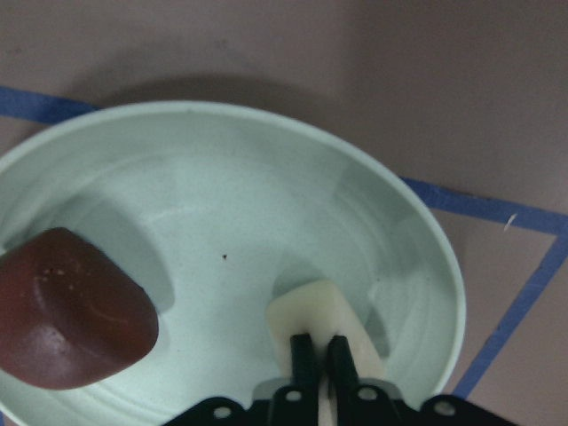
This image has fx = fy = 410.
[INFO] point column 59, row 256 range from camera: 14.0 centimetres
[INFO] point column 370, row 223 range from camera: 15.6 centimetres
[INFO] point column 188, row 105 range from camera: 11.3 centimetres
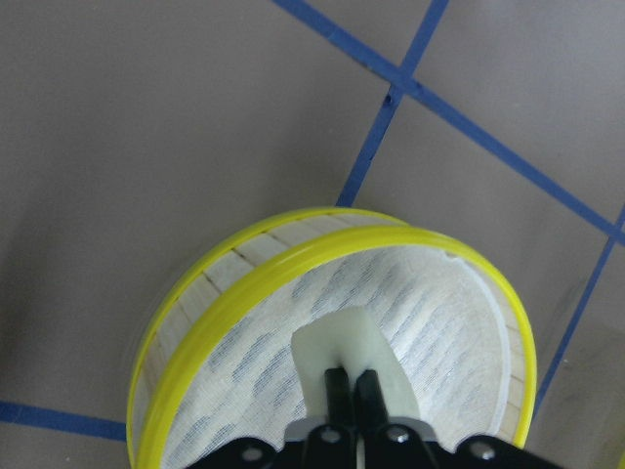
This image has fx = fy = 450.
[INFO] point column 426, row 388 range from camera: 27.9 centimetres
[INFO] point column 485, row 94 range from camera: 28.9 centimetres
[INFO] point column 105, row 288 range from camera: 21.6 centimetres
